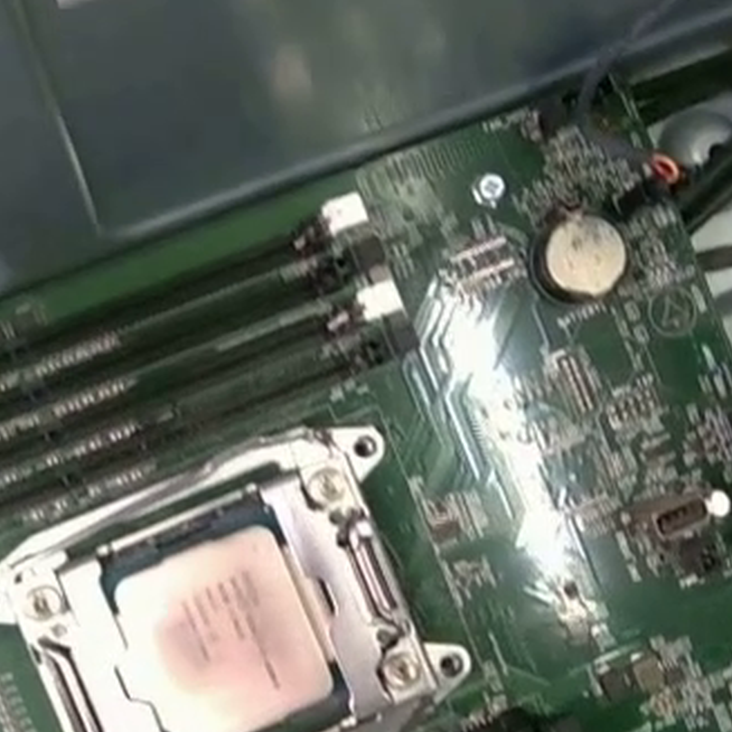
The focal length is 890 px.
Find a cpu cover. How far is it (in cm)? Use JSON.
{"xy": [332, 554], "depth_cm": 20.4}
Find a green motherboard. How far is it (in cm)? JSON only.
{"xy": [612, 500], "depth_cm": 21.7}
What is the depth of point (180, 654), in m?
0.20
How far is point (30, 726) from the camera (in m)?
0.20
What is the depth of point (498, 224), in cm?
21.5
